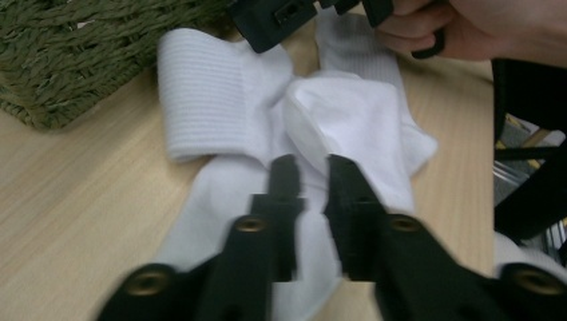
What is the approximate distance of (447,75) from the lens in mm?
257

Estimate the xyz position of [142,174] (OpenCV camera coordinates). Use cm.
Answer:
(-6.7, 0.7, 13.6)

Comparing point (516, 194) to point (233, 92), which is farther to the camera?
point (516, 194)

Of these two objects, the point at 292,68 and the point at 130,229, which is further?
the point at 292,68

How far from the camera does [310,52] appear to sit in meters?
0.221

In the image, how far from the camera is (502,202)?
0.396m

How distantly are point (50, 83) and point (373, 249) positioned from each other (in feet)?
0.461

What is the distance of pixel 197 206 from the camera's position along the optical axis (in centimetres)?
13.1

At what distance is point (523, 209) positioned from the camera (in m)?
0.367

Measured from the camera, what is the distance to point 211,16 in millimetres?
206

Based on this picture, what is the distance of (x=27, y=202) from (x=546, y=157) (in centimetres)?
138.0

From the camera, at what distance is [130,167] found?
0.447 ft

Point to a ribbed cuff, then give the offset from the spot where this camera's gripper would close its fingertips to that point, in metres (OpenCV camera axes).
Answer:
(201, 100), offset (-0.049, -0.036, 0.025)

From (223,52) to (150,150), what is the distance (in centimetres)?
6.3

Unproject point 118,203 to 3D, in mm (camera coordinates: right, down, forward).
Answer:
(-73, 19, 126)

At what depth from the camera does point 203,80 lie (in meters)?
0.142

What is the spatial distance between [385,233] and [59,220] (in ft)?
0.412

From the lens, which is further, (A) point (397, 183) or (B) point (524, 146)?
(B) point (524, 146)
